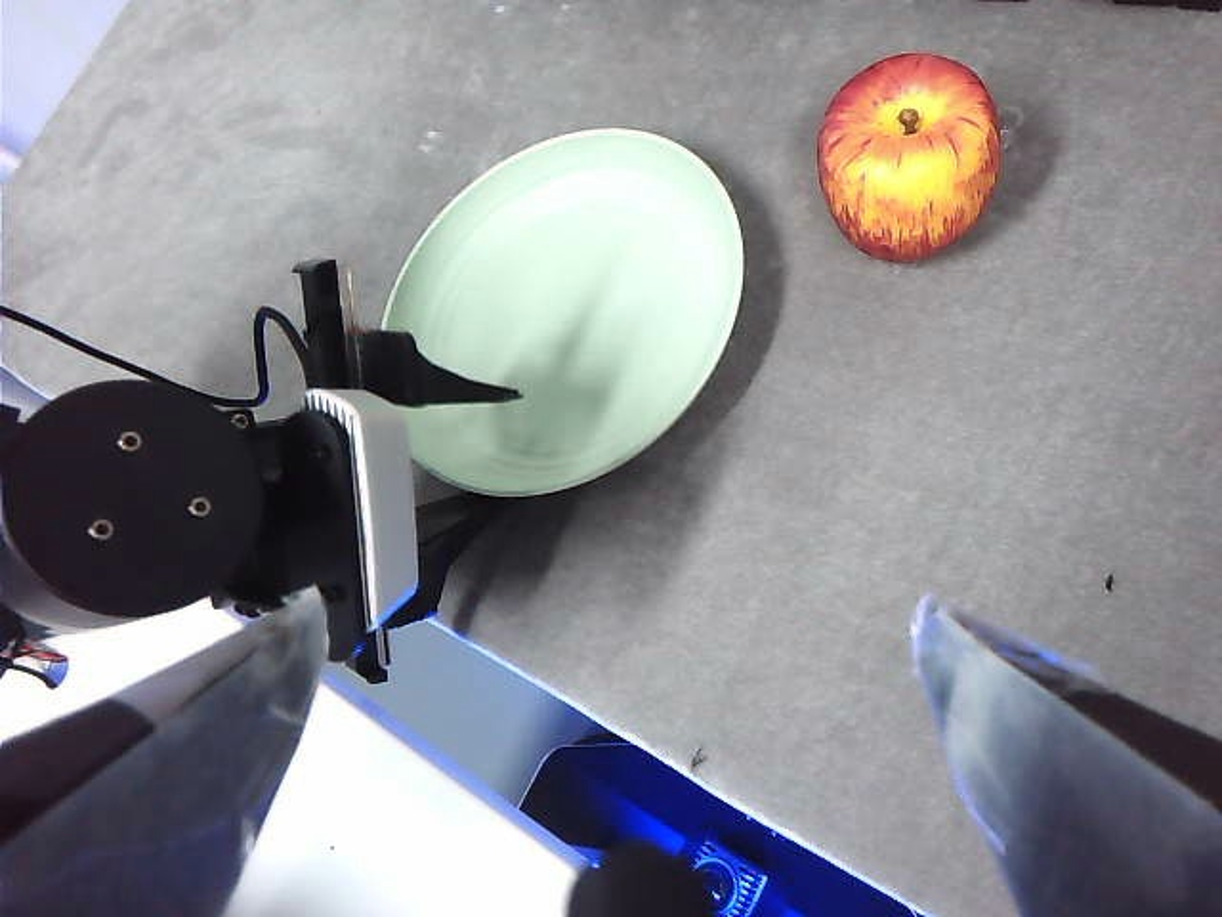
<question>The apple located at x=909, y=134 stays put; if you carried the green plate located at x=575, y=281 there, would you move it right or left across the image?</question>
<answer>right</answer>
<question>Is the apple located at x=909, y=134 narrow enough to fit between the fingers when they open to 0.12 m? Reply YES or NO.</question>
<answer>YES</answer>
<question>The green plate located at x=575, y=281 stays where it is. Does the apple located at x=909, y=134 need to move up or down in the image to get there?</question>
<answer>down</answer>
